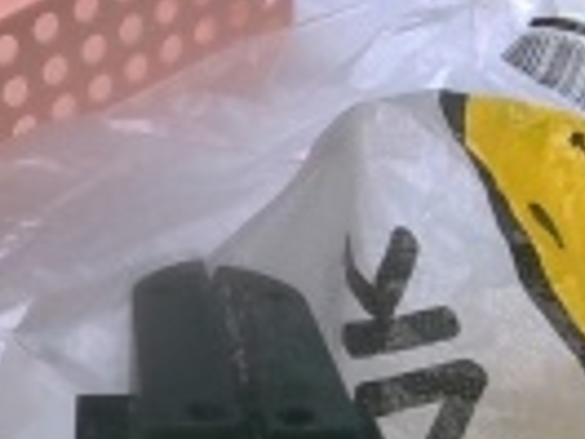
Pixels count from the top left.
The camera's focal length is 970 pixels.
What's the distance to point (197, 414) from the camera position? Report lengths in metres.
~0.080 m
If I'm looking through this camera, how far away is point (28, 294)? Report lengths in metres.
~0.285 m
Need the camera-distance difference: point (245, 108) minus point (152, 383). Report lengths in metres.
~0.246 m
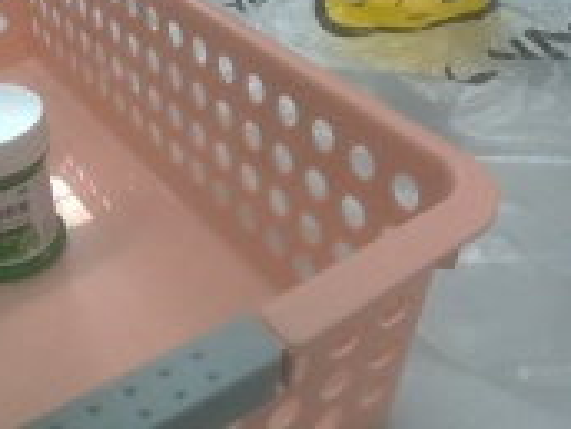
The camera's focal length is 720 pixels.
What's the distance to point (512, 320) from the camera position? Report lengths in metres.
~0.241 m
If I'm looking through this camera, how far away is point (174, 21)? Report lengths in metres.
~0.236 m
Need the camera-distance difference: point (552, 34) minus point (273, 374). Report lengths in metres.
~0.255 m
